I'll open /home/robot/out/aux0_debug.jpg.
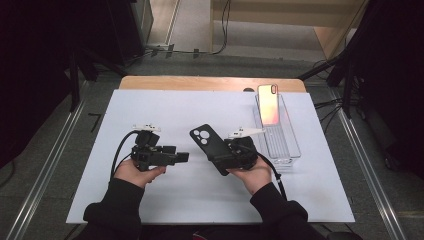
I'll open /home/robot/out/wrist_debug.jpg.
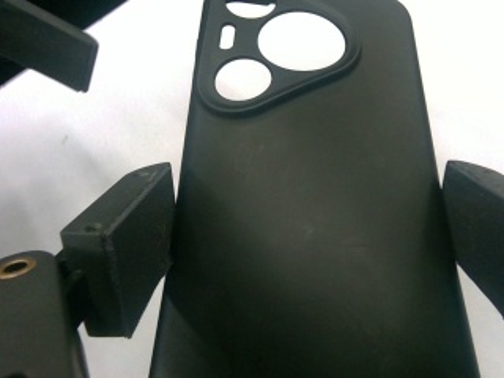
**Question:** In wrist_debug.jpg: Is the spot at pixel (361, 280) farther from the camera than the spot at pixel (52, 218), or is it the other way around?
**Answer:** the spot at pixel (52, 218)

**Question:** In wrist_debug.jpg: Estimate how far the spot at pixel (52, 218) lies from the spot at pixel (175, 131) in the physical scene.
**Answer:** around 0.110 meters

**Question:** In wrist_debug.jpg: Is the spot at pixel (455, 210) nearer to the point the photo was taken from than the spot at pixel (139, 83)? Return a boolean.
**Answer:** true

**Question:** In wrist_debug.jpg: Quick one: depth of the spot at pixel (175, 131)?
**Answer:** around 0.271 meters

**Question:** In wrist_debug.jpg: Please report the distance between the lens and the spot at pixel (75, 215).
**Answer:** around 0.258 meters

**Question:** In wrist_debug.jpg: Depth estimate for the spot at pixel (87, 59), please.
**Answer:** around 0.154 meters

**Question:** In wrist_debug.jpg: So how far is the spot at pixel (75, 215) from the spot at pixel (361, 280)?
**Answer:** around 0.234 meters

